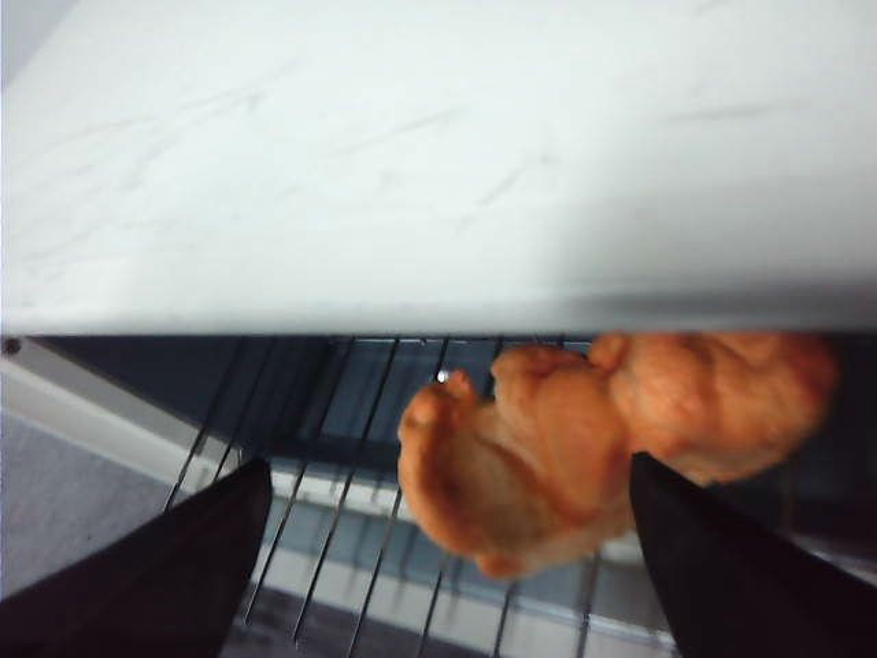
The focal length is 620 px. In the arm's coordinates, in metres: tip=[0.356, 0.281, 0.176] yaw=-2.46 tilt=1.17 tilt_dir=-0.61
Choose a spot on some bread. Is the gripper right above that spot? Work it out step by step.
Bread: pixel (513, 479)
Spot straight below the gripper: (454, 475)
Error right in the picture: about -0.001 m
Error up in the picture: about 0.012 m
Picture right, in the arm's axes = (cos(yaw), sin(yaw)) = (cos(-2.46), sin(-2.46)) = (-0.777, -0.630)
Picture up, in the arm's axes = (-sin(yaw), cos(yaw)) = (0.630, -0.777)
Move = error right * picture right + error up * picture up = -0.001 * (-0.777, -0.630) + 0.012 * (0.630, -0.777) = (0.008, -0.009) m
Goal = tip + move = (0.356, 0.281) + (0.008, -0.009) = (0.364, 0.272) m
Length of the move = sqrt(0.008^2 + (-0.009)^2) = 0.012 m
Lined up (within 0.02 m)? 0.012 < 0.02, so yes
